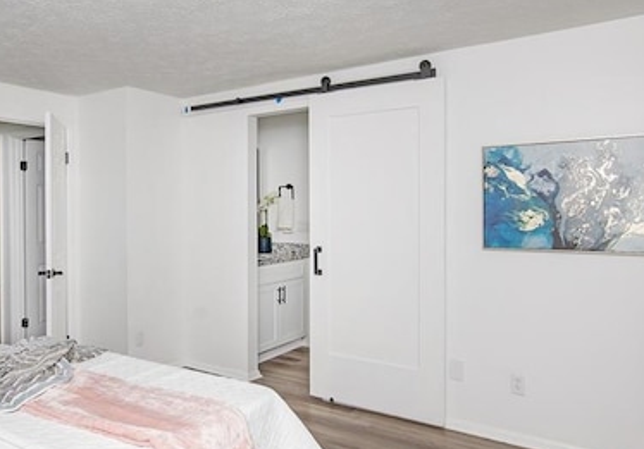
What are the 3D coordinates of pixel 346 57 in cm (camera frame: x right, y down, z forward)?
(15, -112, 367)

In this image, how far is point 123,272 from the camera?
4.20m

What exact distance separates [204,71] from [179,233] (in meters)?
1.57

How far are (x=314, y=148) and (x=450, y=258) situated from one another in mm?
1240

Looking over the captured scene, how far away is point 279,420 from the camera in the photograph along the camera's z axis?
223 cm

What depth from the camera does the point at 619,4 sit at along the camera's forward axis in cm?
292

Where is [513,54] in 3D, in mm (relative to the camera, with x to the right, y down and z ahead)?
(1119, -1018, 3421)

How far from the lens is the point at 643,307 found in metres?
3.14

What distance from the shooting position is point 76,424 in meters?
1.80

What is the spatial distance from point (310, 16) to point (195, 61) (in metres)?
1.06

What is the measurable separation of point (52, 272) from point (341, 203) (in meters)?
2.07

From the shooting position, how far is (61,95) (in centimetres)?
437

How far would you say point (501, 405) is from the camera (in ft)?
11.5

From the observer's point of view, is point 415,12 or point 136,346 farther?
point 136,346

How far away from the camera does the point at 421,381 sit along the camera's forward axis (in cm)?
370

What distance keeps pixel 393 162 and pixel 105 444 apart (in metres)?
2.65

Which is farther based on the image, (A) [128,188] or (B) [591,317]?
(A) [128,188]

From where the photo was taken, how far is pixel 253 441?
2.06 metres

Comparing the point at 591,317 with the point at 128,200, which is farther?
the point at 128,200

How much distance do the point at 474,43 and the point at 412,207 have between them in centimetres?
107

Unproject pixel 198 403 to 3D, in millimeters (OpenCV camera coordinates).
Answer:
(-482, 693, 2041)
